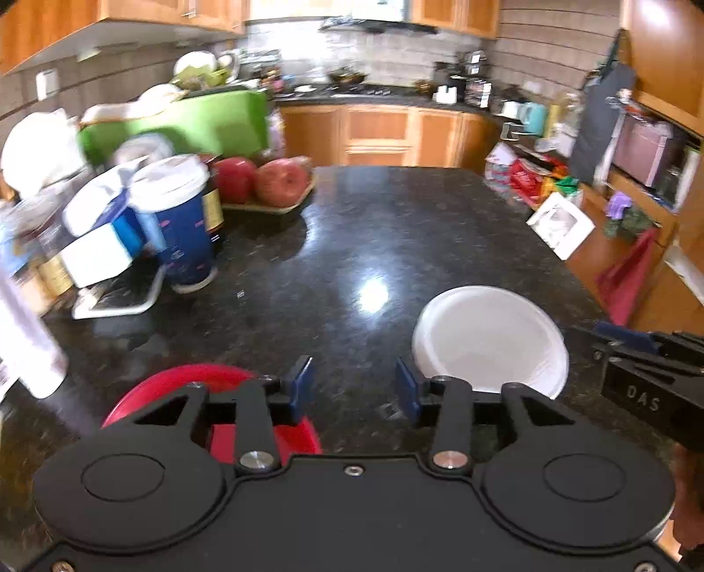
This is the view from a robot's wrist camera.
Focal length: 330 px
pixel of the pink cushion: no pink cushion visible
pixel (496,121) range from camera: 210.7 cm
depth order pixel (93,254) vs the counter seen at (352,247) - farther: the counter seen at (352,247)
